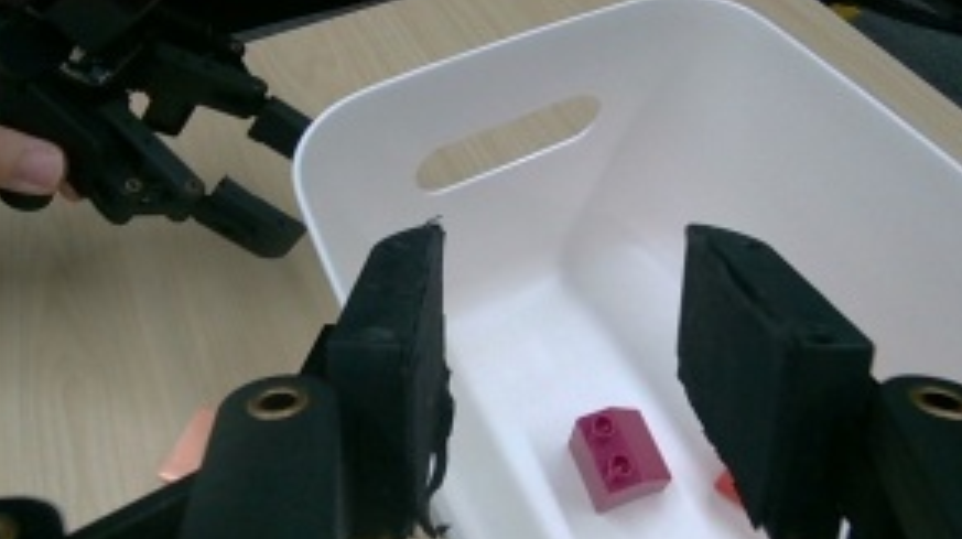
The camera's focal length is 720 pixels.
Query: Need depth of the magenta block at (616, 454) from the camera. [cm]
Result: 27.5
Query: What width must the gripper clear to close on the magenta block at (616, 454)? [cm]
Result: 3.2
